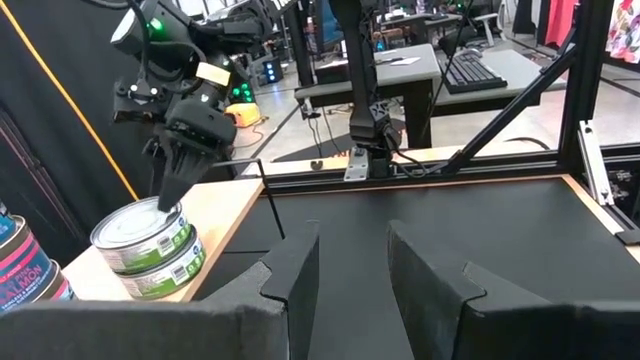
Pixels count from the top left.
- Does pixel column 486, row 245 or pixel column 70, row 228 sit farther from the camera?
- pixel column 70, row 228
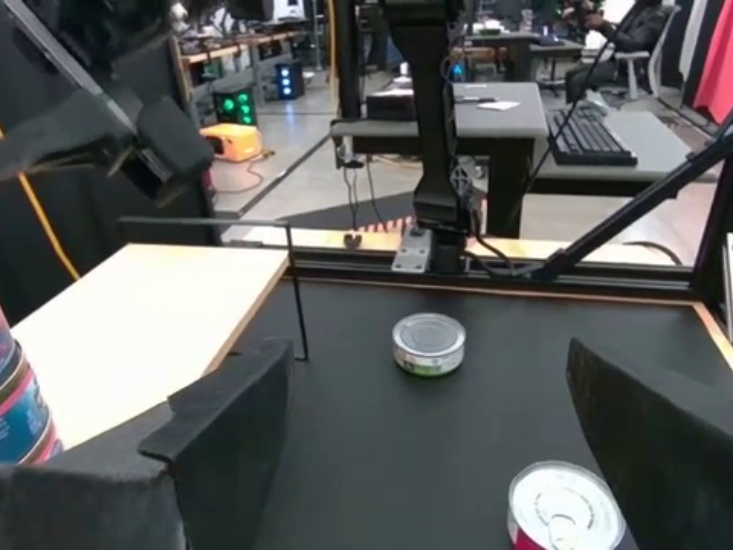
- Does pixel column 402, row 390 or pixel column 720, row 486 sit farther from the camera?
- pixel column 402, row 390
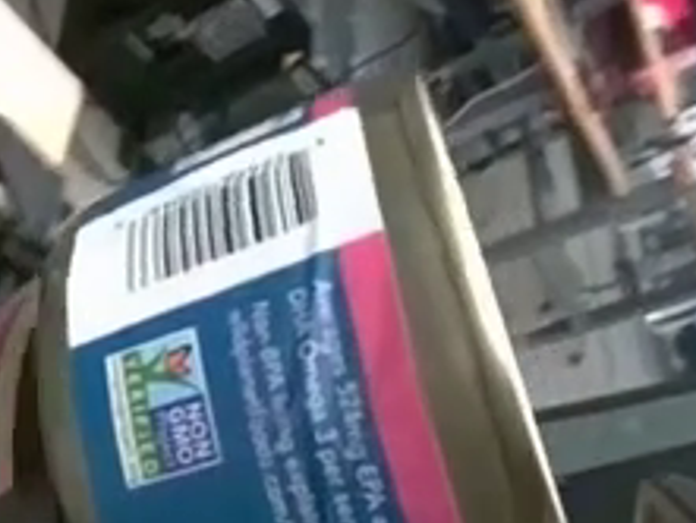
- Does pixel column 514, row 187 or pixel column 675, row 445 sit farther from the camera?
- pixel column 514, row 187
